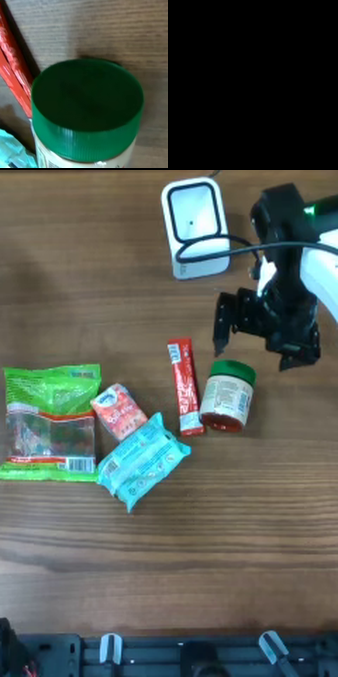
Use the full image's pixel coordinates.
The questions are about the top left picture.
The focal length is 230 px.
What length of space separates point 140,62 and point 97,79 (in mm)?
35

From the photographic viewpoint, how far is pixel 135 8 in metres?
0.132

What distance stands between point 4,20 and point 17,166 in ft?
0.463

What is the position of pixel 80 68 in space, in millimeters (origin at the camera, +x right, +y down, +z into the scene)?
(-2, -10, 146)

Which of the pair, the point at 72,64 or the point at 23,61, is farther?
the point at 23,61

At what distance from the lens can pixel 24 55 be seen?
17.8 centimetres

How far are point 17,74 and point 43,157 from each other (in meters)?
0.067

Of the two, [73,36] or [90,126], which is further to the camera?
[73,36]

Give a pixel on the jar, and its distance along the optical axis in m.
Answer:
(86,109), 0.123 m

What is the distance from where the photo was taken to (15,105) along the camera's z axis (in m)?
0.218

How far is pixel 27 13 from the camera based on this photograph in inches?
6.11

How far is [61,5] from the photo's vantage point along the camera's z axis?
0.144 m

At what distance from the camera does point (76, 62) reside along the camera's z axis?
0.150 metres

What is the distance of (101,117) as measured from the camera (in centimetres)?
12.0

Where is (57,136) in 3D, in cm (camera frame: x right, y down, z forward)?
(-1.3, 2.7, 11.9)

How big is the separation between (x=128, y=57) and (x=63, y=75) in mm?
46

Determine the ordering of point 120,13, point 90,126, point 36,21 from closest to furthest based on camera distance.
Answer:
point 90,126 < point 120,13 < point 36,21

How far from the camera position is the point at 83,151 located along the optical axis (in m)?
0.119
